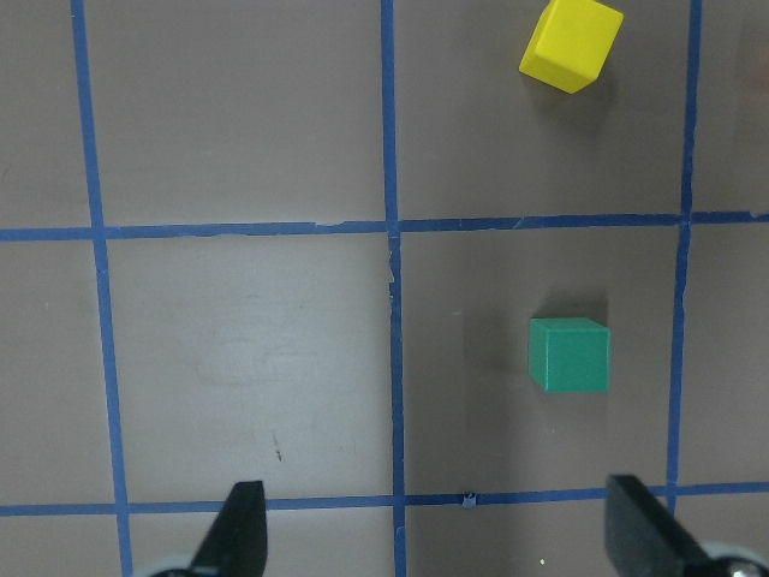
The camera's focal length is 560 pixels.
- What move in the plane at right angles to the fingers makes the tool tip face the yellow block @ (570, 45) head-on in millimetres? Roughly is fine.
- right 115 millimetres, up 204 millimetres
- Depth of the yellow block @ (570, 45) from the viewer in millimetres? Roughly is fine.
- 389 millimetres
